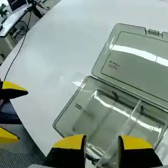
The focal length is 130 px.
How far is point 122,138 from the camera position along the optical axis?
0.322ft

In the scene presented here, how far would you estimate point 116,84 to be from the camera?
0.684 feet

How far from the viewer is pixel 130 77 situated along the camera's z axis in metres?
0.21

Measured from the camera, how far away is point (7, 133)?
14.2 centimetres

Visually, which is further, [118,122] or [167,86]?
[118,122]

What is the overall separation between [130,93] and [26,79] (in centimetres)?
36.7

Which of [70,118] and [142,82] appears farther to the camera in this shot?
[70,118]

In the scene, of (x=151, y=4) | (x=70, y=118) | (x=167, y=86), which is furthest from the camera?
(x=151, y=4)

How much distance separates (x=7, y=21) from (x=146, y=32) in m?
1.06

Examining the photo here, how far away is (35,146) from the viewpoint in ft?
0.94

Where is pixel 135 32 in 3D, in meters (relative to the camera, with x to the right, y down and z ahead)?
(0.095, -0.097, 0.215)

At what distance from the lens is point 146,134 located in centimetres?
18.4

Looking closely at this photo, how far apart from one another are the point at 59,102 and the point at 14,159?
18.0 cm

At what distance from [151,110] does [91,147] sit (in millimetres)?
125

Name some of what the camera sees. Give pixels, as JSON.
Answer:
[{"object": "open clear box", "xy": [128, 97]}]

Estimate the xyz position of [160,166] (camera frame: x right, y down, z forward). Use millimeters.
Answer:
(44, 51, 56)

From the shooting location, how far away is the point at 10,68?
546 millimetres

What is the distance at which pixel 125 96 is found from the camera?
20.4 centimetres
